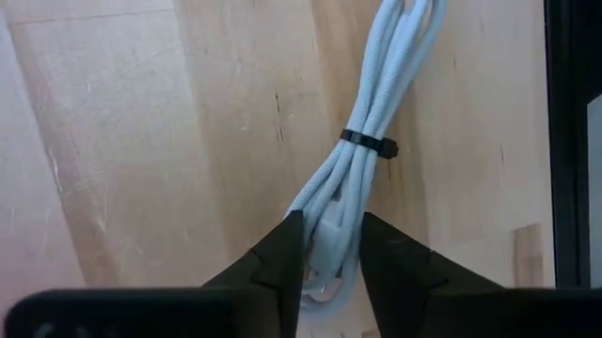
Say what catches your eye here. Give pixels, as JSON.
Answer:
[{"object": "grey-white coiled cable", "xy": [378, 105]}]

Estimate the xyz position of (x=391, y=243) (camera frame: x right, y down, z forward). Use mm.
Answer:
(23, 19, 79)

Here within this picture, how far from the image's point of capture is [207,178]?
0.102 m

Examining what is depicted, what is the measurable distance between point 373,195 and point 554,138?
9.7 cm

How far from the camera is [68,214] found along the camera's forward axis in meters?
0.092

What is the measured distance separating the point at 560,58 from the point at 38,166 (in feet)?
0.688

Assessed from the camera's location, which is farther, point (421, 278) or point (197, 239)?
point (197, 239)

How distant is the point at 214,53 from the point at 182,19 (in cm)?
1.4

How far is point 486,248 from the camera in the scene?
0.141 m

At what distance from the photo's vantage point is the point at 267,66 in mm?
103

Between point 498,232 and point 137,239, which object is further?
point 498,232

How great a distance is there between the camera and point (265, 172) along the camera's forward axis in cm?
10.7

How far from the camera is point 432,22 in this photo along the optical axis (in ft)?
0.363

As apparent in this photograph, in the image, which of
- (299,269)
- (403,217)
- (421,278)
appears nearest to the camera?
(421,278)

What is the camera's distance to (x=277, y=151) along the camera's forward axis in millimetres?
107

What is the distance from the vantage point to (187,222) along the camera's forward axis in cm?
10.2

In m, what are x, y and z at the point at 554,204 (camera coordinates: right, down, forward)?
(0.121, 0.016, 0.145)

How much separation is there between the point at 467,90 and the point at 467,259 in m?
0.075
